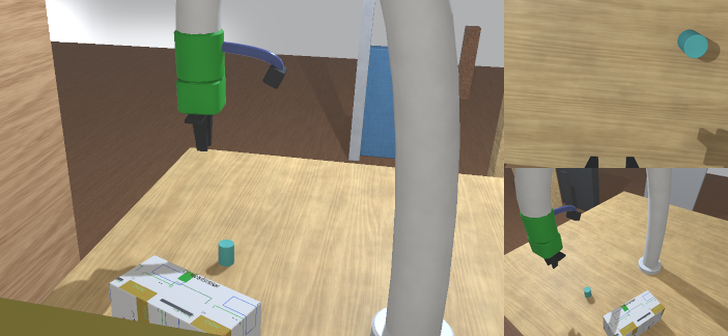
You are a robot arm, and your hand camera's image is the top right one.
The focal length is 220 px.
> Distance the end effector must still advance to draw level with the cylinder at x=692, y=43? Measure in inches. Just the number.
4.2
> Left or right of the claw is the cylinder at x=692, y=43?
right
